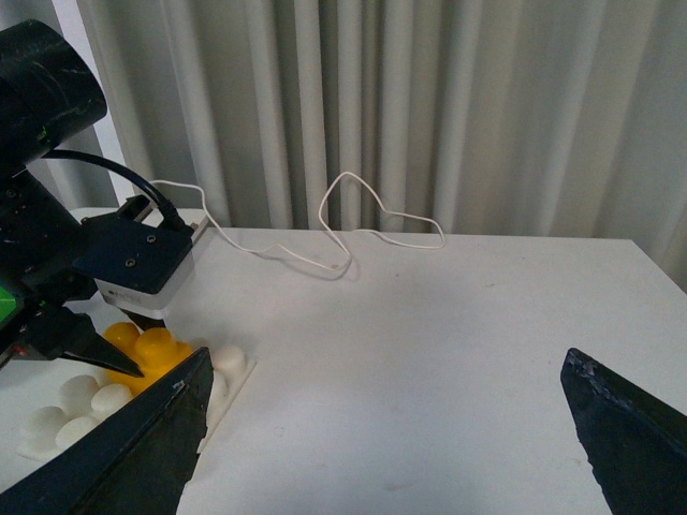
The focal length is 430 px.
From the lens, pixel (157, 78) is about 57.5 centimeters away.
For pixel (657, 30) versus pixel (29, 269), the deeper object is pixel (657, 30).
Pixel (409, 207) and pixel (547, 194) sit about 18.4 centimeters from each other.
